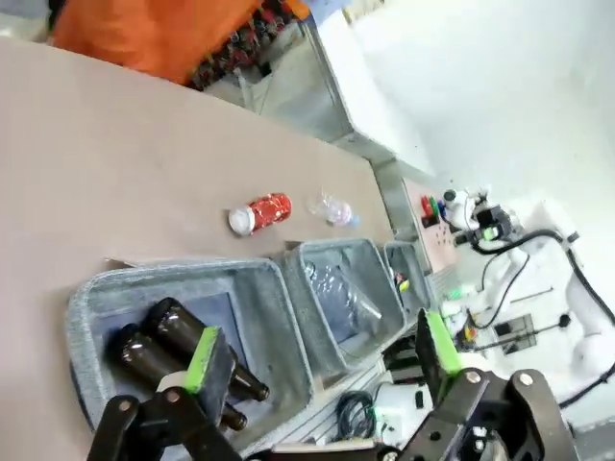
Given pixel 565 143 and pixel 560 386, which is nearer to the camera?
pixel 560 386

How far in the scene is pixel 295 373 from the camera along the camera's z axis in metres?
0.474

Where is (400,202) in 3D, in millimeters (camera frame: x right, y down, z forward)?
(845, -310, 3115)

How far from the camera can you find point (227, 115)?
0.634 m

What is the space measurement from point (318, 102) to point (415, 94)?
37.12 inches

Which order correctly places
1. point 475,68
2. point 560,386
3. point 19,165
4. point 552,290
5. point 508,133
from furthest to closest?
point 508,133 > point 552,290 > point 475,68 > point 560,386 > point 19,165

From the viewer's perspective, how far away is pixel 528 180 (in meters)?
2.846

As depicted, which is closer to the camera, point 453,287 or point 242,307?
point 242,307

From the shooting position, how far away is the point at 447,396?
0.084m

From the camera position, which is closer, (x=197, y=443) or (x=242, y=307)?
(x=197, y=443)

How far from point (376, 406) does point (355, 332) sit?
36.1cm

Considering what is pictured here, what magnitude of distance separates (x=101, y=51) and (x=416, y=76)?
2.301 metres

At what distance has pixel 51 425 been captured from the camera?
236 millimetres

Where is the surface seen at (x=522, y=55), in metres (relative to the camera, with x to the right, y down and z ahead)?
(1.671, -1.412, 2.091)

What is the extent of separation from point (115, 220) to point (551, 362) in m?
3.663

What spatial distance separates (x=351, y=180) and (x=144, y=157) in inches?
27.17

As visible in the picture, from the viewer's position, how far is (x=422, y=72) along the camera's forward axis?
221.0 centimetres

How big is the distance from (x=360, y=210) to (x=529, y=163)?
2750 mm

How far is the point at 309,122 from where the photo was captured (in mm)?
2147

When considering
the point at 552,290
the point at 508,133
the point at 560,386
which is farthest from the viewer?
the point at 508,133

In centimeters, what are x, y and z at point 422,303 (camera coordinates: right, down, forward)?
(35.5, 21.2, 103.1)

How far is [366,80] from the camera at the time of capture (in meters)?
1.695

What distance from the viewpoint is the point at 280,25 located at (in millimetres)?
1152
